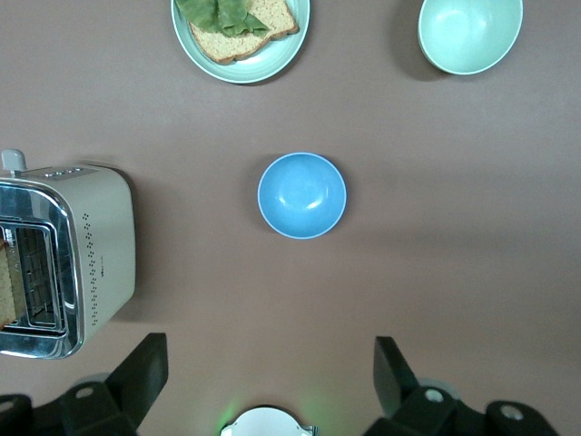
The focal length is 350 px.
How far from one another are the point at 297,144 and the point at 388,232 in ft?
0.703

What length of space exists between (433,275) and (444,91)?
305 millimetres

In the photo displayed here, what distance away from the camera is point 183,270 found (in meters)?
0.627

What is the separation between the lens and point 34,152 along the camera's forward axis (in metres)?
0.580

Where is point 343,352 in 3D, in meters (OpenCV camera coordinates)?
(0.094, 0.245, 0.658)

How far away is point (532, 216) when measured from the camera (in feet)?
1.916

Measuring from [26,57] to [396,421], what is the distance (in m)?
0.704

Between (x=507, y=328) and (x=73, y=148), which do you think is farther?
(x=507, y=328)

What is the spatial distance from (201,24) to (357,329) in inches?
21.95

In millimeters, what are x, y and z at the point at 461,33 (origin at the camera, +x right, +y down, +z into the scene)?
(247, -277, 511)

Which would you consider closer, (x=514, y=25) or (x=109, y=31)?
(x=514, y=25)

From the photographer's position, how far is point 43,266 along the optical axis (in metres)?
0.468

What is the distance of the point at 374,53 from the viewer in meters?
0.530

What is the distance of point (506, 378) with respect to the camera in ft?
2.159

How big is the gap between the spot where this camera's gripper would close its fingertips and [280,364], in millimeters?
546

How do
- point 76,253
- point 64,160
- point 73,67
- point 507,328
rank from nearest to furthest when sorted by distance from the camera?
point 76,253, point 73,67, point 64,160, point 507,328

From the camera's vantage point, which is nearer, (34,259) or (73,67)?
(34,259)

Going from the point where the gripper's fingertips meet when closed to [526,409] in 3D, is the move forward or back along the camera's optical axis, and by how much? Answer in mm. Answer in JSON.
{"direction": "back", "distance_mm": 69}

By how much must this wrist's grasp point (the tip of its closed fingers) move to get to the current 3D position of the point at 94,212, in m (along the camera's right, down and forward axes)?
(-0.262, -0.076, 0.315)

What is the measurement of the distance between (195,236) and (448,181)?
17.11 inches

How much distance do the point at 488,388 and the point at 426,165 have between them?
0.448 metres

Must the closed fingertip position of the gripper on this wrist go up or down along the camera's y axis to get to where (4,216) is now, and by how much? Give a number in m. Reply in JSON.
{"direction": "up", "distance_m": 0.069}

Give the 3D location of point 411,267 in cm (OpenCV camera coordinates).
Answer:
(20.6, 7.9, 61.2)

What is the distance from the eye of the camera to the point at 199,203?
0.597 m

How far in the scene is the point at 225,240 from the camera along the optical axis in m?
0.612

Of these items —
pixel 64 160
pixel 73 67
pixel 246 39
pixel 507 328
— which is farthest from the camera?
pixel 507 328

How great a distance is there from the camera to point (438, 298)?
624 mm
